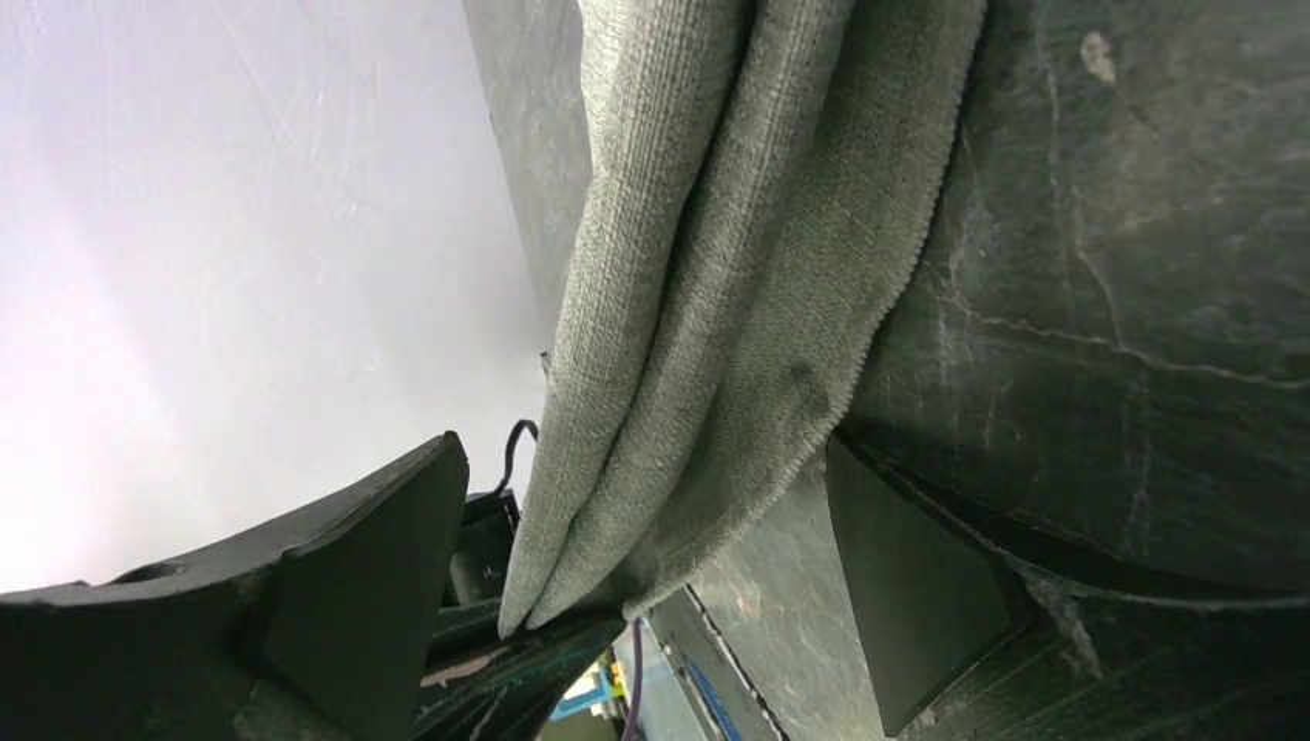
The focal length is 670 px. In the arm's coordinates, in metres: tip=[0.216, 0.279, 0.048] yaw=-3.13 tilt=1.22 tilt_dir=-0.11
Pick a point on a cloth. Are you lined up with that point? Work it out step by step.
Cloth: at (771, 104)
Going straight down, the gripper lands at: (704, 430)
Error right in the picture ≈ 0.007 m
Error up in the picture ≈ 0.078 m
Picture right, in the arm's axes = (cos(yaw), sin(yaw)) = (cos(-3.13), sin(-3.13)) = (-1.000, -0.012)
Picture up, in the arm's axes = (-sin(yaw), cos(yaw)) = (0.012, -1.000)
Move = error right × picture right + error up × picture up = 0.007 × (-1.000, -0.012) + 0.078 × (0.012, -1.000) = (-0.006, -0.078) m
Target = tip + move = (0.216, 0.279) + (-0.006, -0.078) = (0.210, 0.201) m
Length of the move = √((-0.006)² + (-0.078)²) = 0.078 m
Lined up (within 0.02 m)? 0.078 ≥ 0.02, so no
